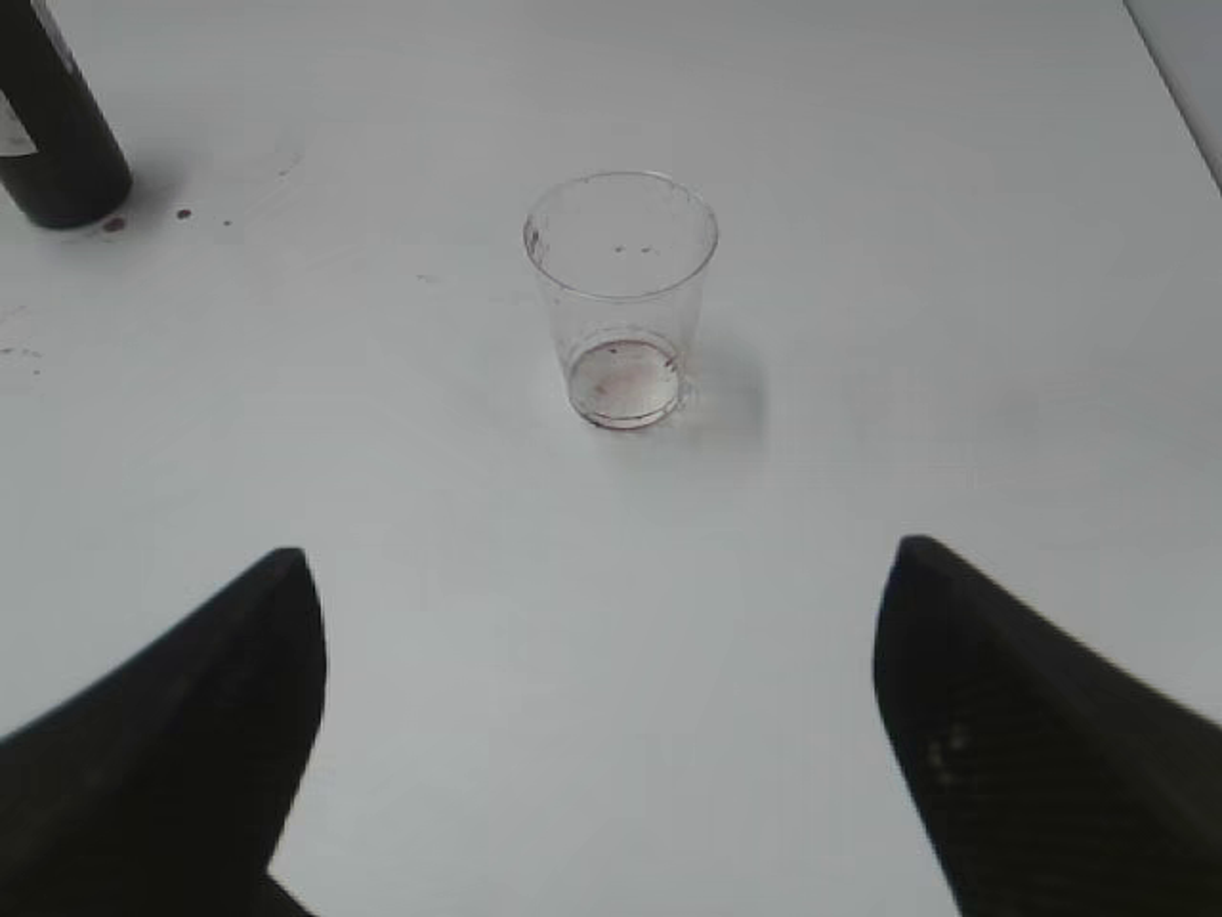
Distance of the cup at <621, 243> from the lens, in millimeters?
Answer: Around 396 mm
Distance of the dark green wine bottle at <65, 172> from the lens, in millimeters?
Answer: Around 455 mm
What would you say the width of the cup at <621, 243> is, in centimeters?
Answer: Around 6.0 cm
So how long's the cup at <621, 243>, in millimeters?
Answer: Around 101 mm
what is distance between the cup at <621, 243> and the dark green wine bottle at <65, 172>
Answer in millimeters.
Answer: Around 277 mm
